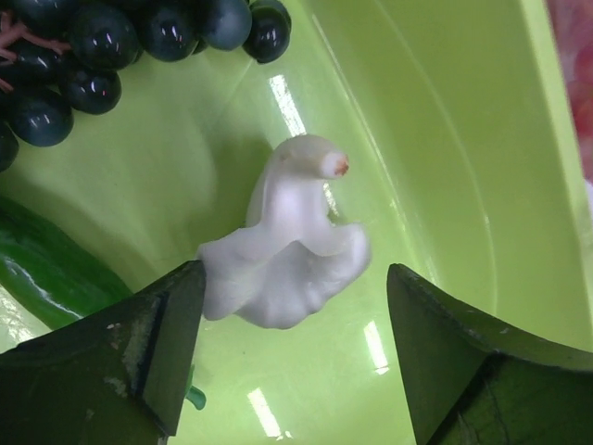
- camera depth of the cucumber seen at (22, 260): 13.2 cm
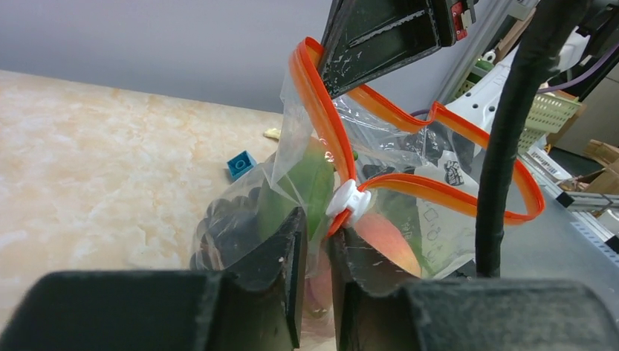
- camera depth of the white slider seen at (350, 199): 11.8 cm
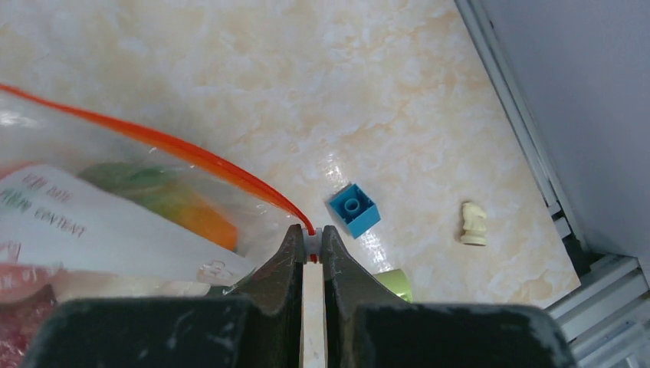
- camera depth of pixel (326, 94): 31.3 cm
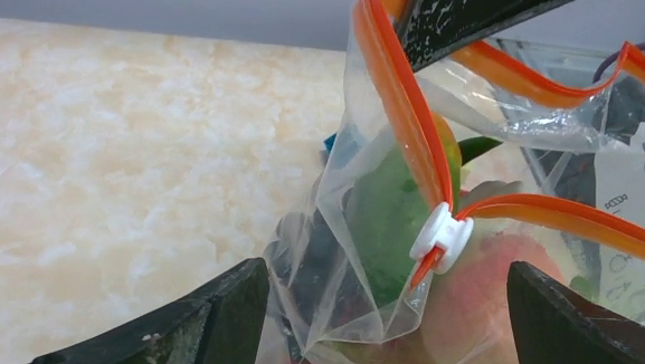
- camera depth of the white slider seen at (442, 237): 11.0 cm
